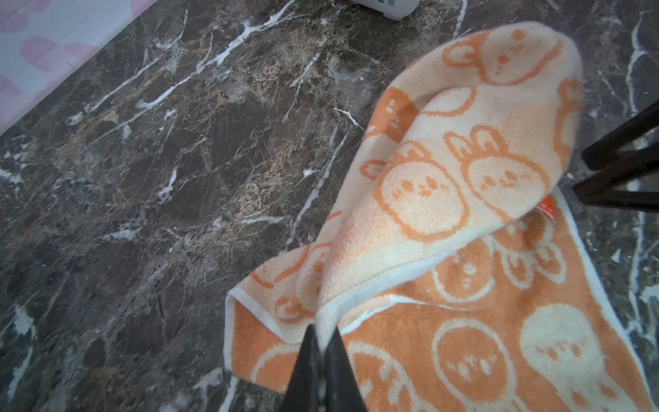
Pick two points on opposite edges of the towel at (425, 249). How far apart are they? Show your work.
True size ~ 24.3 cm
Edges: (230, 291), (572, 219)
Size in pixels = sqrt((572 - 230)**2 + (291 - 219)**2) = 349 px
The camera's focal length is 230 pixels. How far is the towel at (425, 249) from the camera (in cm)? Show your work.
Distance = focal length * true size / size in pixels = 230 * 24.3 / 349 = 16.0 cm
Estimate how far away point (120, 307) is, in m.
0.168
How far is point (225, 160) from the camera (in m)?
0.200
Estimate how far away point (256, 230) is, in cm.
18.1
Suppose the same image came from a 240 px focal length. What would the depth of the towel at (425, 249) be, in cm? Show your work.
Distance = focal length * true size / size in pixels = 240 * 24.3 / 349 = 16.7 cm
